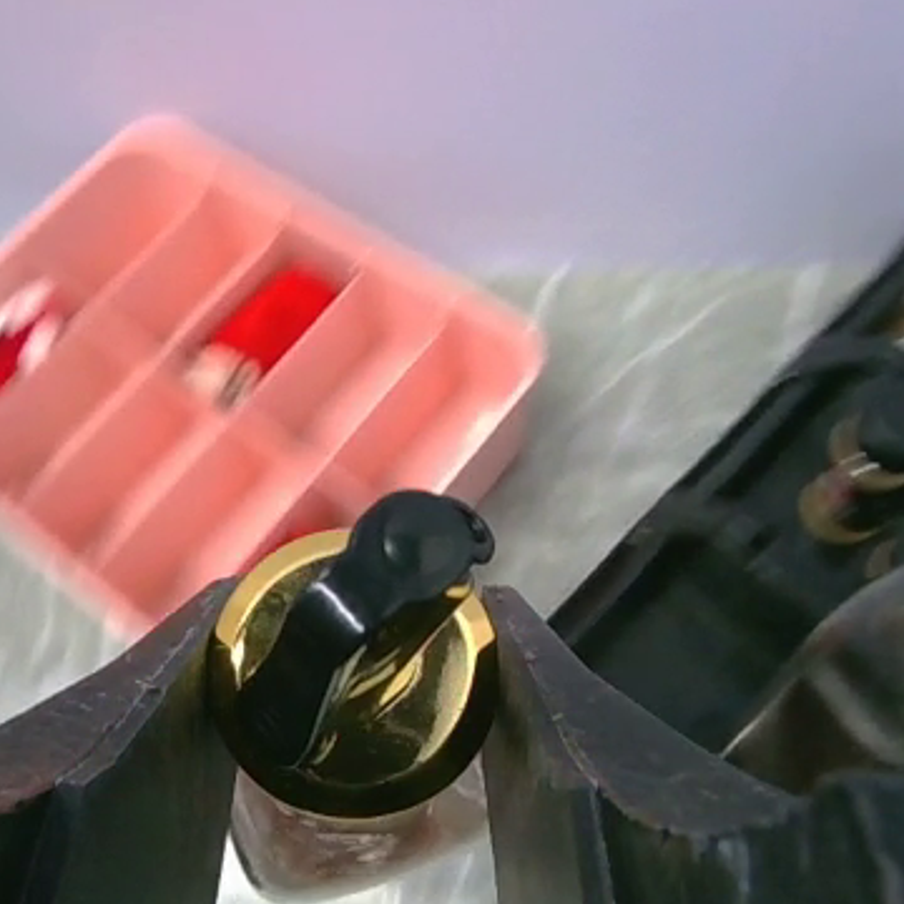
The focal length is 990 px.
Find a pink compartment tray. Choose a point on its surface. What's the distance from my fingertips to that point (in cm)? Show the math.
Where the fingertips would meet: at (359, 610), depth ≈ 14.9 cm
Pink compartment tray: at (202, 498), depth ≈ 53.1 cm
Ahead = object depth - fingertip depth = 53.1 - 14.9 = 38.2 cm
Right of the fingertips ≈ -9.8 cm
Down from the fingertips ≈ -1.2 cm
Straight-line distance = √(ahead² + right² + down²) = √(38.2² + (-9.8)² + (-1.2)²) = 39.5 cm
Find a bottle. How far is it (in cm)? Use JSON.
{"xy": [352, 649], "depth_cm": 11.5}
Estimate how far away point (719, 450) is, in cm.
50.4
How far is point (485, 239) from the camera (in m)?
0.61
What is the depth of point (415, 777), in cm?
12.5
